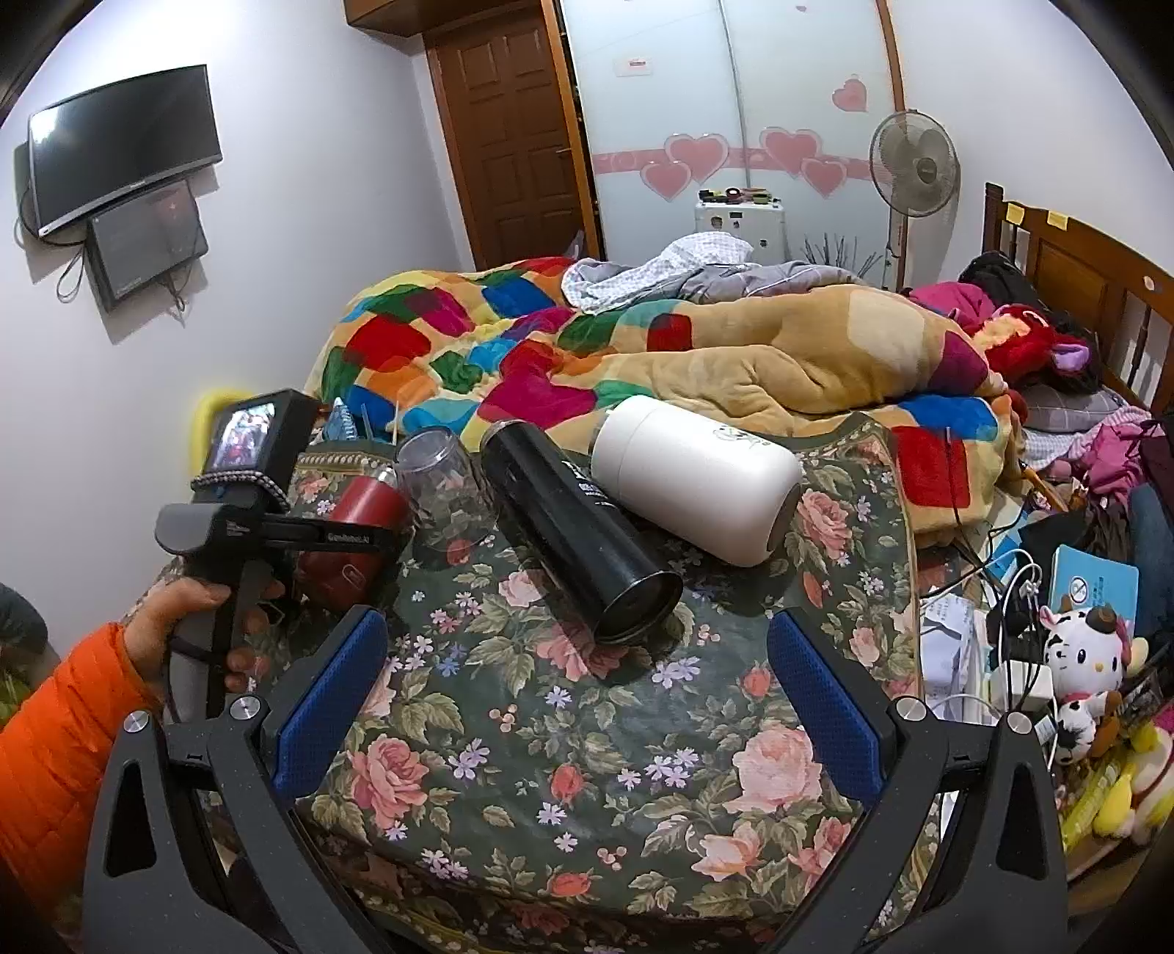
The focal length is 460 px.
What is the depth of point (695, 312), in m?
0.707
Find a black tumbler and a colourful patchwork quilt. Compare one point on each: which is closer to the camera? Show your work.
Black tumbler: pixel (621, 588), depth ≈ 23.4 cm
Colourful patchwork quilt: pixel (462, 352), depth ≈ 86.9 cm
Depths: 23.4 < 86.9
Closer: black tumbler
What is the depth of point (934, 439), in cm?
42.9
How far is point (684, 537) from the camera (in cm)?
29.2
